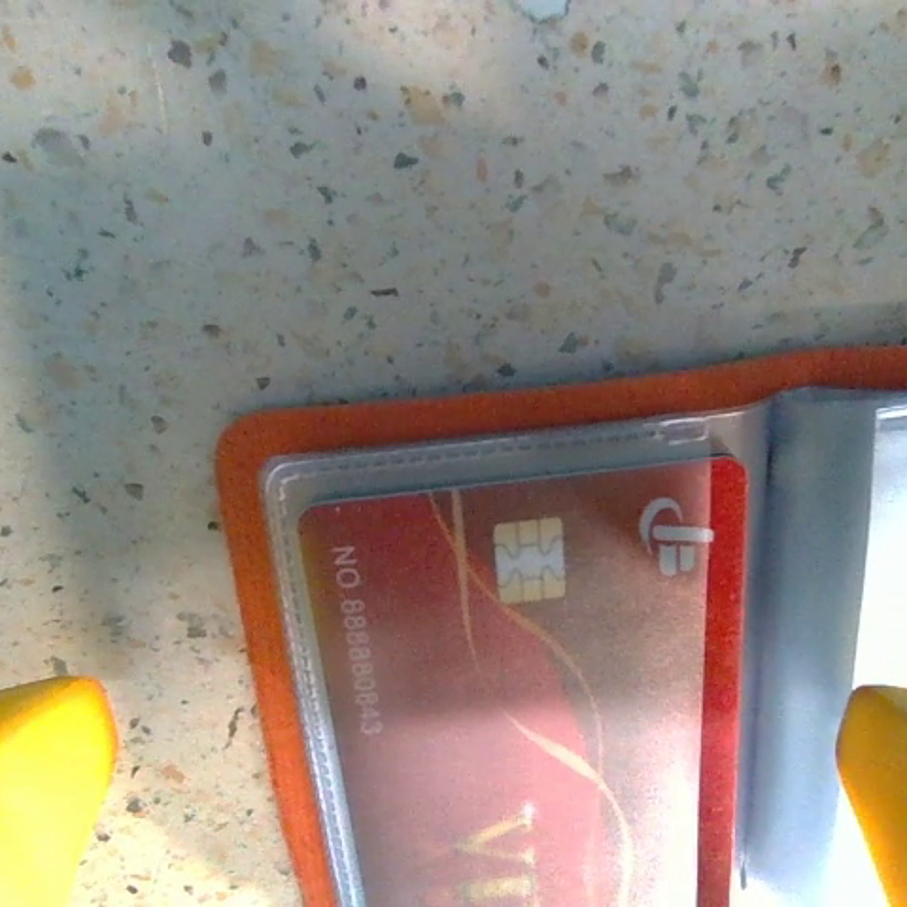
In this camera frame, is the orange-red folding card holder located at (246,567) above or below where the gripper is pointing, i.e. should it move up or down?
Up in the wrist-cam view.
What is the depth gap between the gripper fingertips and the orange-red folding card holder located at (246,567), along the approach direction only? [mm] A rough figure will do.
Something like 11 millimeters.
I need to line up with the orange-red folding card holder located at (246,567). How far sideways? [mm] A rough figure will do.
Around 30 millimeters to the left.
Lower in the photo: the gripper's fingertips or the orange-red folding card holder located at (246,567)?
In the photo, the gripper's fingertips appear lower than the orange-red folding card holder located at (246,567).
